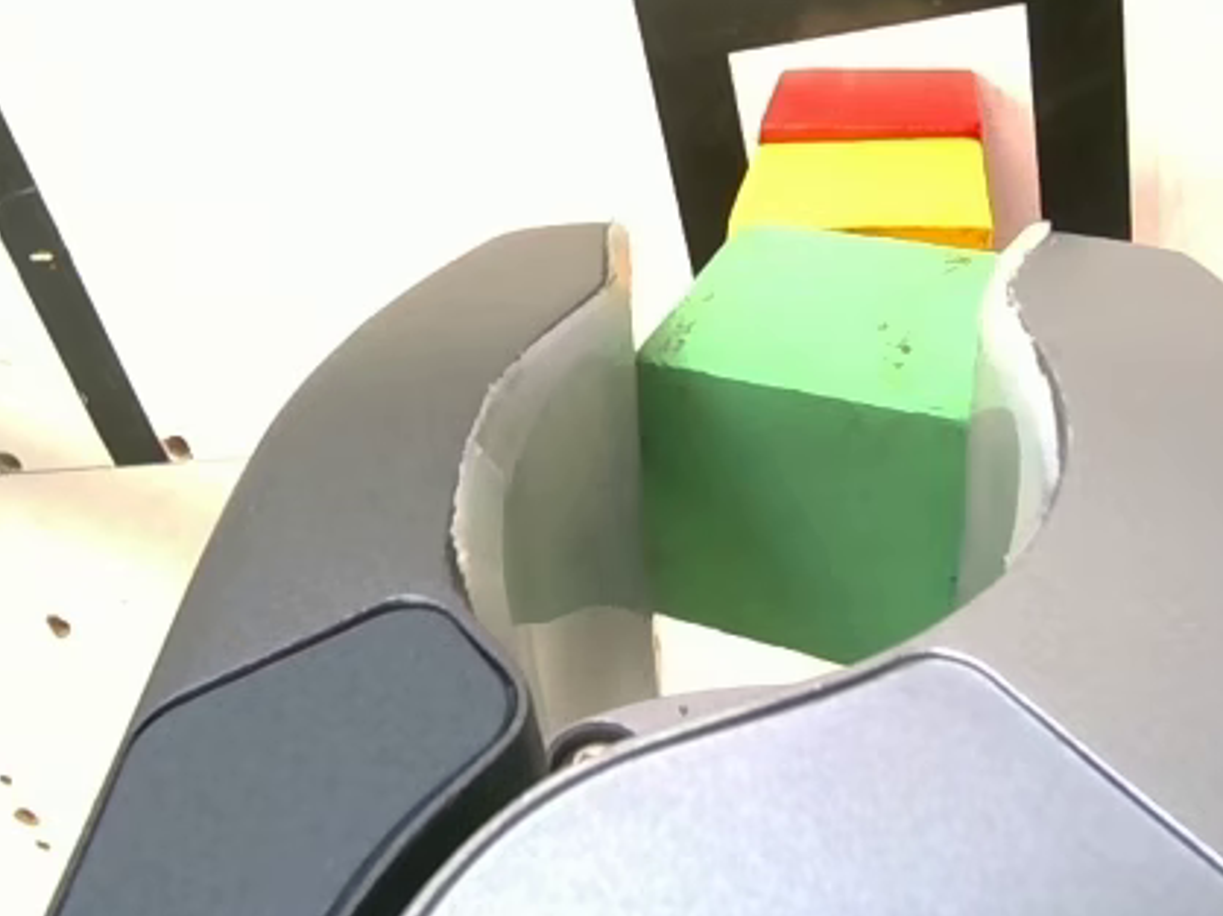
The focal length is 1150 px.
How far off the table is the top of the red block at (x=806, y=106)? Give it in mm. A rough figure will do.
about 39 mm

